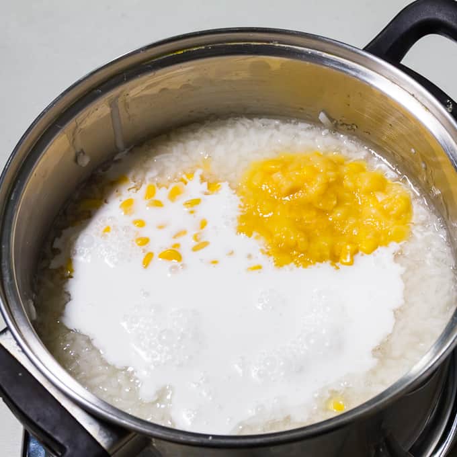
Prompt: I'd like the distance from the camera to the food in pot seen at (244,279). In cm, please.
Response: 48.8 cm

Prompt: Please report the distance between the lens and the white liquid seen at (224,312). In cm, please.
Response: 47.9 cm

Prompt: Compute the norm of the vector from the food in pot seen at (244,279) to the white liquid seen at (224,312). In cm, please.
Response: 2.0 cm

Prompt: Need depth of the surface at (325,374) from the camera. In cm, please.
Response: 45.8 cm

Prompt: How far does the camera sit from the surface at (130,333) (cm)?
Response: 47.6 cm

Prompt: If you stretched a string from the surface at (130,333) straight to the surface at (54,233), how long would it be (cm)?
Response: 7.6 cm

